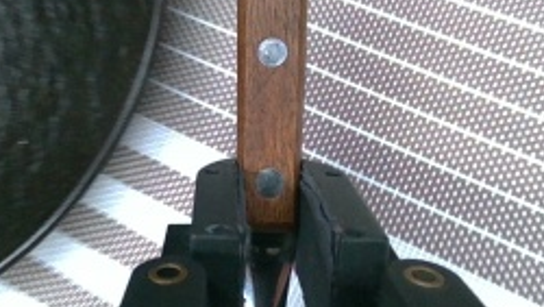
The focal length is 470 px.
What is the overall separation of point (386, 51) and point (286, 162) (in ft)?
0.268

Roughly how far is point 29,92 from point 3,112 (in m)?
0.011

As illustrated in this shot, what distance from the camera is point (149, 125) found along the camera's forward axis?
15.2 centimetres

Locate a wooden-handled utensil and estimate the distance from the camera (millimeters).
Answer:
(273, 44), 85 millimeters

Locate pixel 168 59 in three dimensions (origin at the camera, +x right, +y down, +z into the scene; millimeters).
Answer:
(-35, -32, 157)

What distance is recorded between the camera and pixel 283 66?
8.5cm

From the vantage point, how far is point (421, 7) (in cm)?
15.7

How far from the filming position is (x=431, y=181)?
0.146 metres

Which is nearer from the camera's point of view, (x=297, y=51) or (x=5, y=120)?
(x=297, y=51)

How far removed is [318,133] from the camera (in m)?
0.150

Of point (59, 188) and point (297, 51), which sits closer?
point (297, 51)

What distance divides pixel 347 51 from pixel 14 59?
108 mm

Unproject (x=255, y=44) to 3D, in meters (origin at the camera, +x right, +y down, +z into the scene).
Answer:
(-0.003, -0.019, 0.085)

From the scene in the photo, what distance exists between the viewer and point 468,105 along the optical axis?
0.494 feet

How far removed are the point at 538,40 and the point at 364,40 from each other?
0.051m

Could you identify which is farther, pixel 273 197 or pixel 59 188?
pixel 59 188

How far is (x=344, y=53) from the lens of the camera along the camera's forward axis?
15.5 cm

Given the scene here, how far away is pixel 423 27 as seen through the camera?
0.156 m
